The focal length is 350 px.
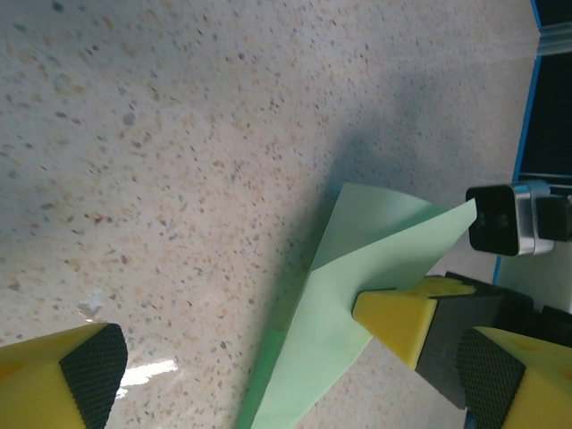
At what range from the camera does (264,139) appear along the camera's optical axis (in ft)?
0.592

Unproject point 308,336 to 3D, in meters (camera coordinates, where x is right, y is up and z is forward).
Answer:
(0.013, -0.072, 0.204)

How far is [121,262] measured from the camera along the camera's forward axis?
13.6 centimetres

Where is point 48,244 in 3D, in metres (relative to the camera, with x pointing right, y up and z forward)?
(-0.081, -0.010, 0.117)

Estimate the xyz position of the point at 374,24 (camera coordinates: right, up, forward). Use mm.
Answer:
(60, 129, 236)

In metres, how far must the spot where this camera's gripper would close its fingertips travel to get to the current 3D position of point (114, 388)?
0.047

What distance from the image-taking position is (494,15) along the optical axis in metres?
0.411

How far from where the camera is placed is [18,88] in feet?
0.347

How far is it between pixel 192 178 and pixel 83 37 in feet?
0.209

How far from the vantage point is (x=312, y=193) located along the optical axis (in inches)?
8.44

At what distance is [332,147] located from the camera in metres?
0.223

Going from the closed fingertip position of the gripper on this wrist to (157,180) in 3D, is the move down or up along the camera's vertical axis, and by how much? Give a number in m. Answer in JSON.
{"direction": "up", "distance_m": 0.048}

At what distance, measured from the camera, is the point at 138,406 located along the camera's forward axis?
0.493ft

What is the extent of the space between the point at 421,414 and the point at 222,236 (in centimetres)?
40.5

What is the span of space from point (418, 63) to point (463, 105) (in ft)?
0.404

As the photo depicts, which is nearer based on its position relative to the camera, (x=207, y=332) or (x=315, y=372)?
(x=207, y=332)

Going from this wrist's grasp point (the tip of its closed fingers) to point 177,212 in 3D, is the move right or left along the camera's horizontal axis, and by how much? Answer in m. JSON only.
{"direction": "left", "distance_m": 0.048}

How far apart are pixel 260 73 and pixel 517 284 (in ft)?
0.607

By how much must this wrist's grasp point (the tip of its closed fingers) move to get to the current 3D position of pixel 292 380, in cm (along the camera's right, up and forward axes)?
(0.3, -6.6, 11.6)

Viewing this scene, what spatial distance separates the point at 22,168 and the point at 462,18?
1.296ft

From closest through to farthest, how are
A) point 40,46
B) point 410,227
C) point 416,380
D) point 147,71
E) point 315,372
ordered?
point 40,46
point 147,71
point 410,227
point 315,372
point 416,380

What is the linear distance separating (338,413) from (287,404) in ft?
0.296

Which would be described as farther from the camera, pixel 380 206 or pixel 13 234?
pixel 380 206

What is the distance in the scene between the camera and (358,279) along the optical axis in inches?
7.80

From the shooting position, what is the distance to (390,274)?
20.0 centimetres

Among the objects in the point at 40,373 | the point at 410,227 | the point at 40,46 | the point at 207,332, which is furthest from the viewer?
the point at 410,227
